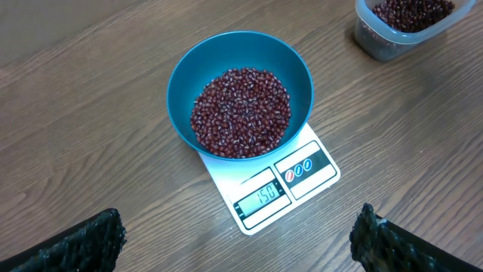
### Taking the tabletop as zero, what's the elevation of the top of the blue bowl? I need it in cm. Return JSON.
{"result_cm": 9.9}

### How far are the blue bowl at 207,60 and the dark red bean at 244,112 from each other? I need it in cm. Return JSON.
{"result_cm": 8.5}

